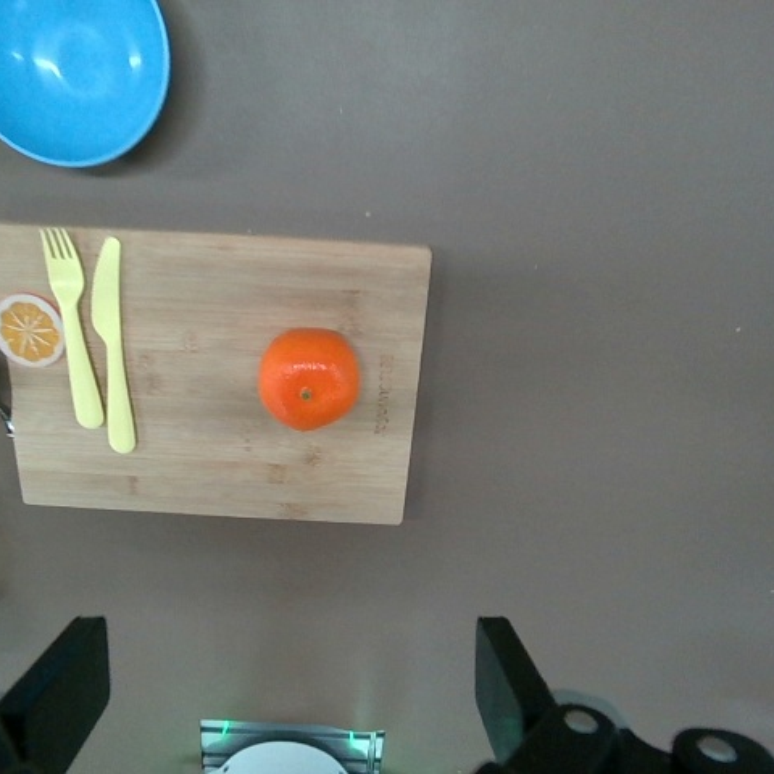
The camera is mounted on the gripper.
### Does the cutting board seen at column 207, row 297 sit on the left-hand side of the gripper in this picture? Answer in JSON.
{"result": true}

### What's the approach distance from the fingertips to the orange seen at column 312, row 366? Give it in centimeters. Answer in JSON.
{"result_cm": 27.5}

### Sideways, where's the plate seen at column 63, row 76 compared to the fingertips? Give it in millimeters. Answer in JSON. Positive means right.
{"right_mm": -173}

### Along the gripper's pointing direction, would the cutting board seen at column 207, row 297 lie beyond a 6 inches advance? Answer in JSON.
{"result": true}

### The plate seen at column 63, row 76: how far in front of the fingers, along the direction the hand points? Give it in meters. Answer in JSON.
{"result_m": 0.279}

